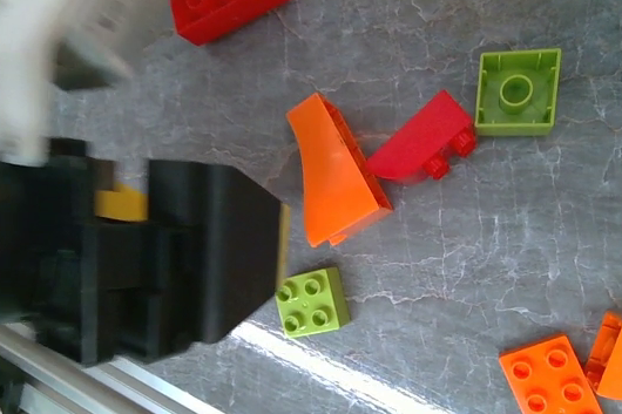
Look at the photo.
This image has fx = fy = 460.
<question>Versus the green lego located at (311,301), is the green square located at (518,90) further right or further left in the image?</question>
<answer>Right.</answer>
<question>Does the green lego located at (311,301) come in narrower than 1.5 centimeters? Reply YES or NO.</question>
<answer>NO.</answer>
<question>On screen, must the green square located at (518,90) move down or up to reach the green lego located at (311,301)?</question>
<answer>Down.</answer>
